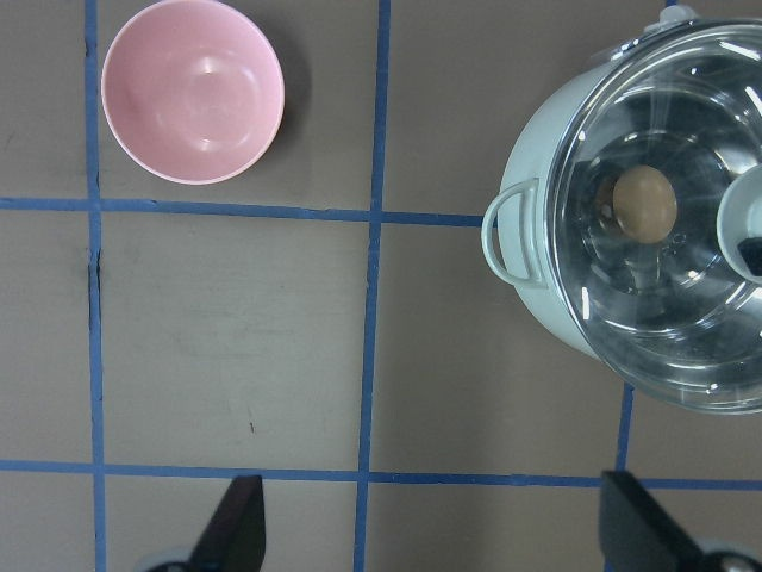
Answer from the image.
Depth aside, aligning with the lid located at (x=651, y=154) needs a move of 20.0 cm to the right and 13.4 cm up.
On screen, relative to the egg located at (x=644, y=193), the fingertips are lower.
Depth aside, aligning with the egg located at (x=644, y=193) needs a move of 18.0 cm to the right and 10.0 cm up.
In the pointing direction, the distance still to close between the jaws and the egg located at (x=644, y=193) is 25.7 cm.
